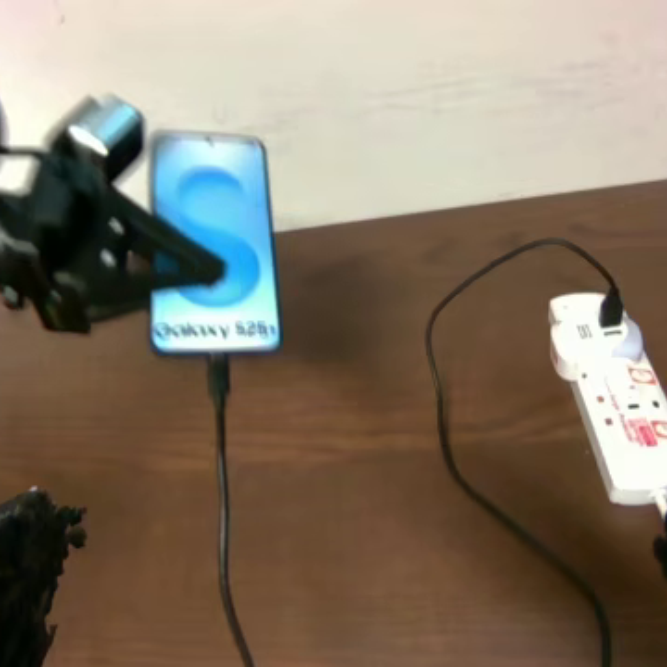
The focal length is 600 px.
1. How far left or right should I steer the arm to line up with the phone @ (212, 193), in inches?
Roughly 3 in to the left.
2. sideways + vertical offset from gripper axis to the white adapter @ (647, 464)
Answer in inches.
It's 8 in to the right and 8 in down.
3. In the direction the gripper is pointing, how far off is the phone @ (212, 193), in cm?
About 30 cm along the axis.
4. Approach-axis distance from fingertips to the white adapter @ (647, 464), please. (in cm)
Approx. 28 cm.
